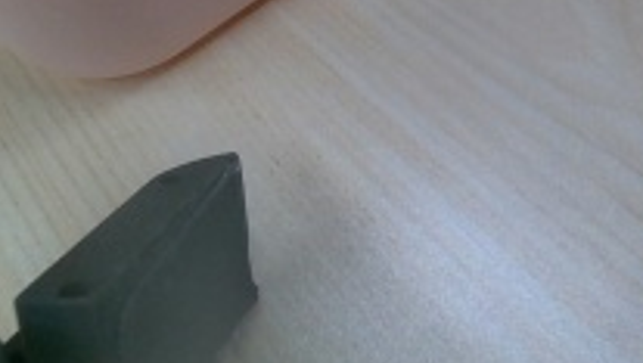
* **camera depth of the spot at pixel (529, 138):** 11 cm
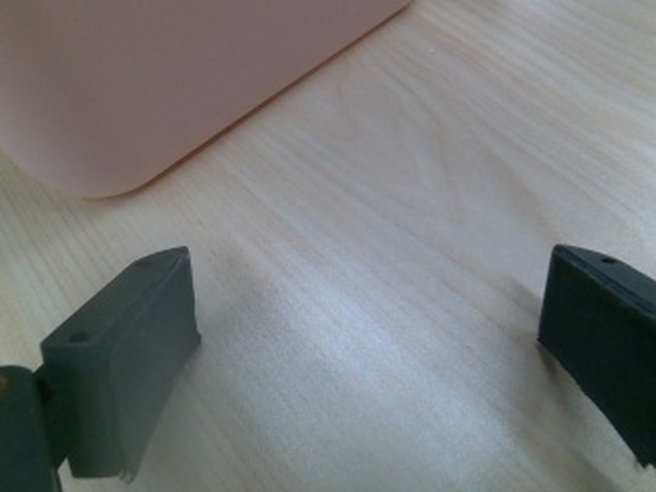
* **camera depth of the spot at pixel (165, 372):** 8 cm
